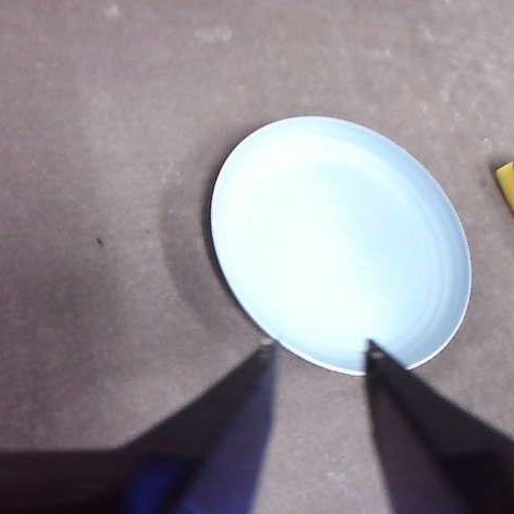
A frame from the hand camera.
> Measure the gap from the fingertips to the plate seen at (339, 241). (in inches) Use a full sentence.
The straight-line distance between the gripper tips and the plate seen at (339, 241) is 9.4 in.
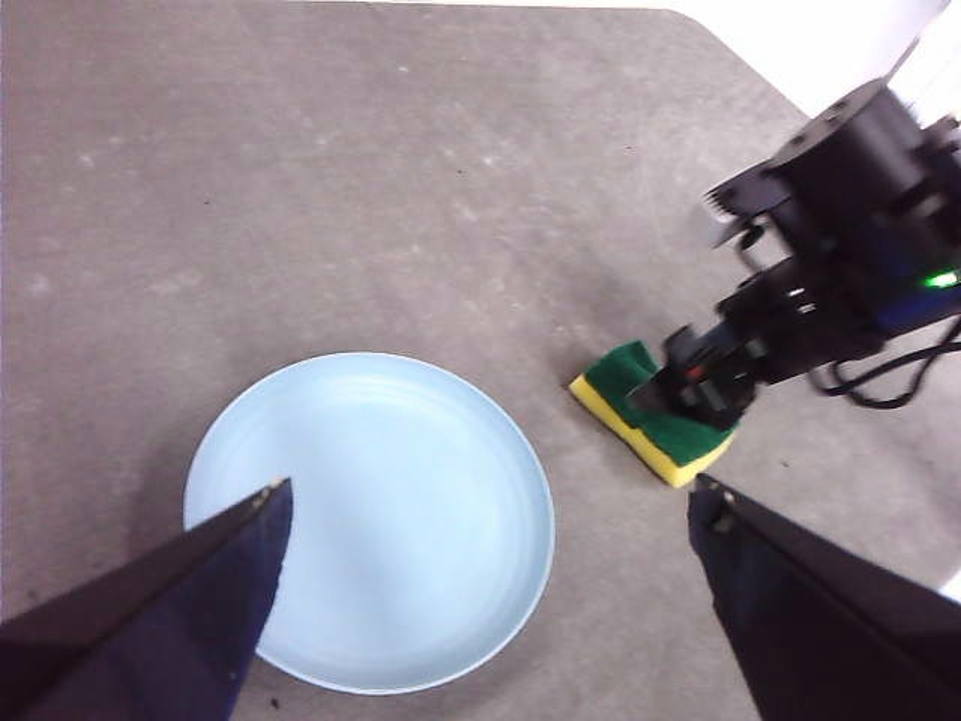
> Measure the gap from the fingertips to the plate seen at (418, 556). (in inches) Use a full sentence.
The straight-line distance between the gripper tips and the plate seen at (418, 556) is 10.7 in.
